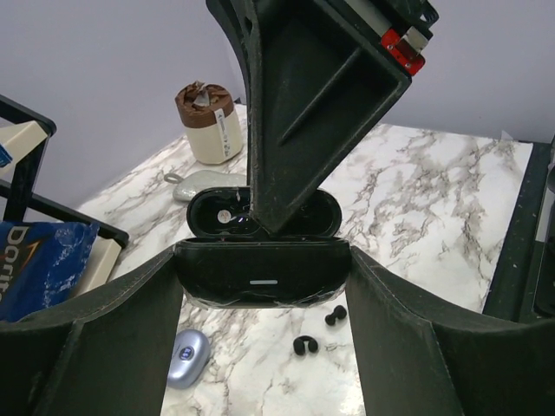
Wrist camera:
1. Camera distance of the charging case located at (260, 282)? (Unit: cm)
12.3
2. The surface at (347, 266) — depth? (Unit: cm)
12.6
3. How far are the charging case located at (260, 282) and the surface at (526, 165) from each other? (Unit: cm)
57.9
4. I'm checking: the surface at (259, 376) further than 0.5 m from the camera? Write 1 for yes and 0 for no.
0
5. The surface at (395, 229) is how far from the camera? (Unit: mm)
481
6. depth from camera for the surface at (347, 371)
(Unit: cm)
34.6
